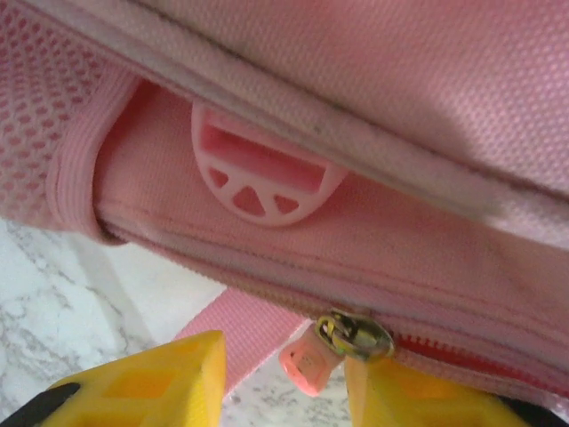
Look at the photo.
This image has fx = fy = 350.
**What's the distance from my viewpoint to the point at (x=75, y=294)?
[1] 13.9 cm [2] 28.4 cm**
1

**What is the direct line distance between the point at (x=75, y=294) and the point at (x=241, y=197)?
[1] 23.4 cm [2] 10.7 cm [3] 15.9 cm**
2

**I'd like the distance from the camera to the point at (x=240, y=315).
[1] 10.4 cm [2] 18.3 cm [3] 5.9 cm [4] 3.3 cm**
1

**Is it more than 4.2 cm from the camera to the point at (x=284, y=273)?
[1] Yes [2] No**
1

**How much distance lies between the point at (x=99, y=283) and the point at (x=419, y=298), point to point?
[1] 21.5 cm [2] 11.9 cm**
2

**I'd like the distance from the camera to the point at (x=419, y=298).
[1] 3.5 cm [2] 6.2 cm**
2

**Of the two, the point at (x=241, y=197) and the point at (x=99, y=283), which one is farther back?
[1] the point at (x=241, y=197) [2] the point at (x=99, y=283)**
2

**Work out how far the point at (x=309, y=223) is from the camera's viewpoint.
[1] 9.9 cm [2] 4.7 cm [3] 6.8 cm**
3

